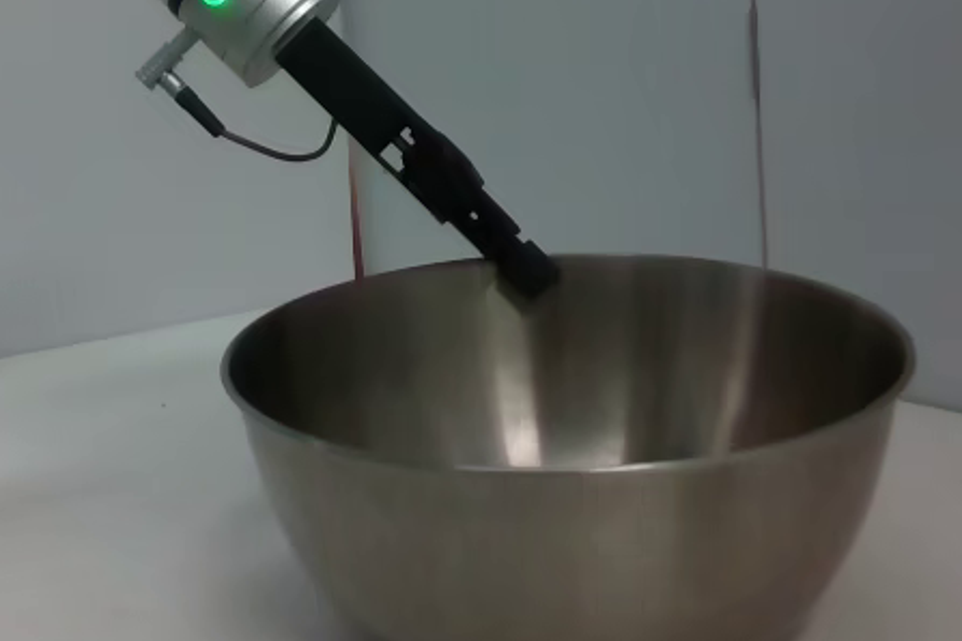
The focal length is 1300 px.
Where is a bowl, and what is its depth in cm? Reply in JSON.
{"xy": [599, 485], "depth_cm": 33.5}
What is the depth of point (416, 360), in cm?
52.3
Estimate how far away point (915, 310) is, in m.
0.66
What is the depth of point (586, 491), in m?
0.34
